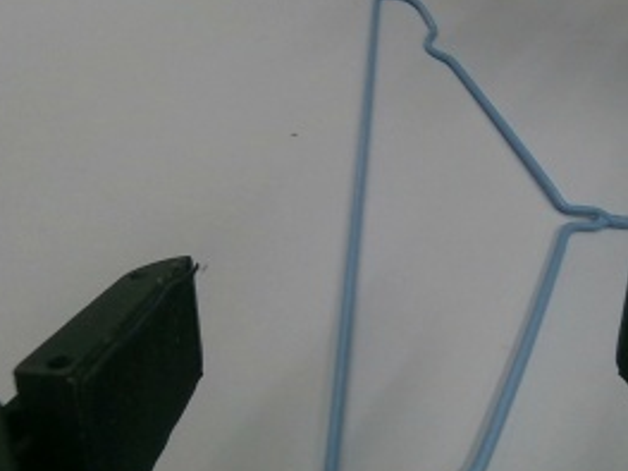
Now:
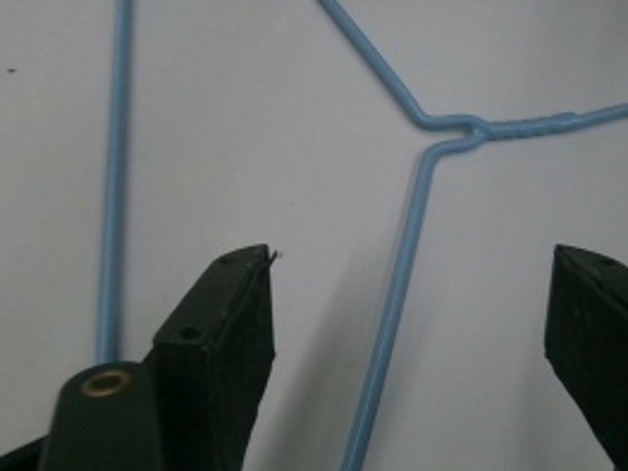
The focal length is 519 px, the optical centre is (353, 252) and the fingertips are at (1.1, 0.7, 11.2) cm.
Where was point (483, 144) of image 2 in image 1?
[605, 228]
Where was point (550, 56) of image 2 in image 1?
out of view
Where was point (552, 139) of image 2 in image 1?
out of view
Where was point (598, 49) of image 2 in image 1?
out of view
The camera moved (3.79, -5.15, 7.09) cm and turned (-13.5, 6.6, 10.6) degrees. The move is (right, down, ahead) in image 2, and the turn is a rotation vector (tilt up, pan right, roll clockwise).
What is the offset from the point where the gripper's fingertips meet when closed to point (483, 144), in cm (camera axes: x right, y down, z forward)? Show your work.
Match in image 1: (605, 228)
Lens distortion: small
Corrected for the turn = (605, 228) rotated by (13.5, -6.6, -10.6) degrees = (525, 65)
Shift in y = 65 - 144 = -79 px
Pixels from centre = 65 - 252 = -187 px
Depth = (focal length · move down - pixels from centre · move ahead) / shift = (519 · (-5.15) - (-187) · 7.09) / (-79) = (-2672.85 - (-1325.83)) / (-79) = -1347.02 / (-79) = 17.1 cm
Right of the camera = (x - centre x) · depth / focal length = (483 - 353) · 17.1 / 519 = 4.3 cm
Down from the camera = (y - centre y) · depth / focal length = (144 - 252) · 17.1 / 519 = -3.6 cm
Offset = (right, down, depth) - fingertips = (4.3, -3.6, 17.1) - (1.1, 0.7, 11.2) = (3.2, -4.3, 5.9) cm
If I closed now, would that point be between the fingertips? no
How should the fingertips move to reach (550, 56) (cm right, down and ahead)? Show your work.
Match in image 1: out of view, so can't triangulate
Depth by eye ≈ 18.8 cm
Right of the camera = (x - centre x) · depth / focal length = (550 - 353) · 18.8 / 519 = 7.1 cm
Down from the camera = (y - centre y) · depth / focal length = (56 - 252) · 18.8 / 519 = -7.1 cm
Offset = (right, down, depth) - fingertips = (7.1, -7.1, 18.8) - (1.1, 0.7, 11.2) = (6.0, -7.8, 7.6) cm
If I closed now, would that point be between the fingertips? no
